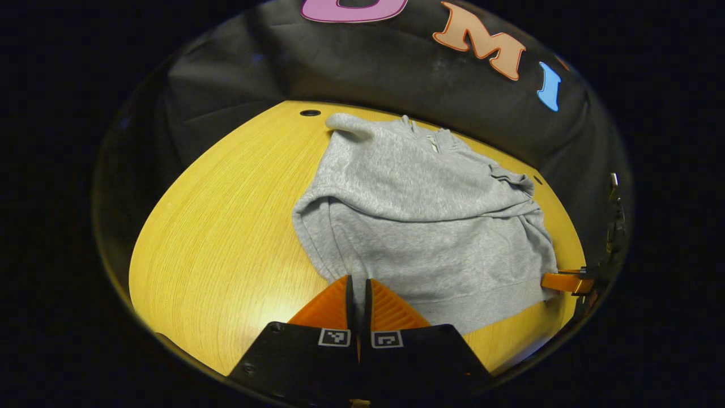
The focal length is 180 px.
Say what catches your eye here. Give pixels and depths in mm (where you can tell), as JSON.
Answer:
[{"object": "grey sweatshirt", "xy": [425, 227], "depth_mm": 190}, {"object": "black cloth wall", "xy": [367, 67]}, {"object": "yellow wooden table", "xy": [226, 227], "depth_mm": 156}]

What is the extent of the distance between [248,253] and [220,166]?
182mm

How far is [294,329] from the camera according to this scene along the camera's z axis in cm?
6.2

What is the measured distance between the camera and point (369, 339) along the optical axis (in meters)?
0.063

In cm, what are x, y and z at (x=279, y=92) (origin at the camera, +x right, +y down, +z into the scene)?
(-25.4, -39.7, 41.0)

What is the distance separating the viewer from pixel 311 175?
23.0 centimetres

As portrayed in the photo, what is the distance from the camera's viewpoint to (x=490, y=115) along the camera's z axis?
0.388 metres

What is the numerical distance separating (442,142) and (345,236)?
34.2cm

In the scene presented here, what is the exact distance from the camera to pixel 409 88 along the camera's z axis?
1.315ft

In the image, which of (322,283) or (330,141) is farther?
(330,141)

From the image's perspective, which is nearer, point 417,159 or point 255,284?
point 255,284

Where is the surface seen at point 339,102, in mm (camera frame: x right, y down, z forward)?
(-68, -356, 465)

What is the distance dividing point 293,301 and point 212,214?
14.9 centimetres

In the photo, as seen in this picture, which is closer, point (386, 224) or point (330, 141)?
point (386, 224)

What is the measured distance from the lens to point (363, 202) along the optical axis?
0.185 metres

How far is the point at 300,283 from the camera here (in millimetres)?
137

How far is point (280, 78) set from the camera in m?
0.363

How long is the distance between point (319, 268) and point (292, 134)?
29.0 cm
